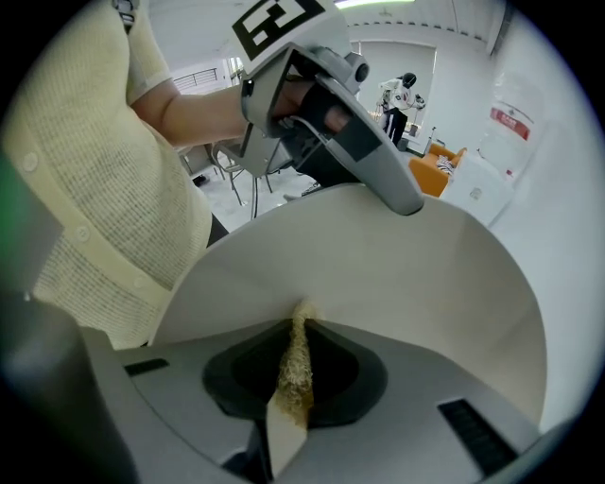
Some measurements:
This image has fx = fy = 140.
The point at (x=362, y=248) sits 4.6 in from the camera.
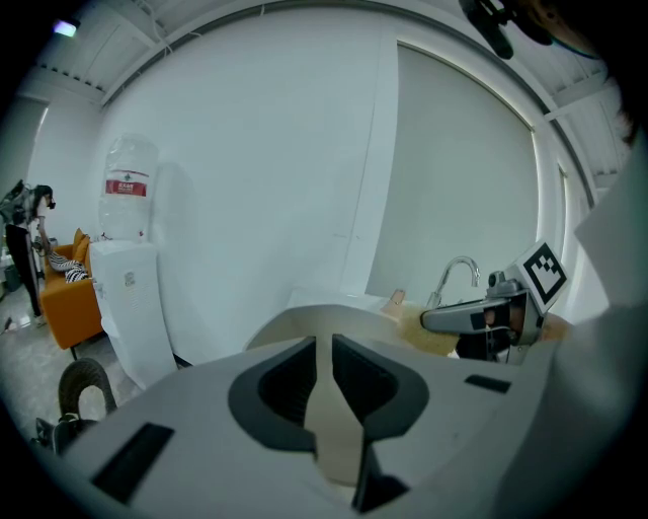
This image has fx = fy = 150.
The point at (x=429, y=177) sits 22.7 in from the camera.
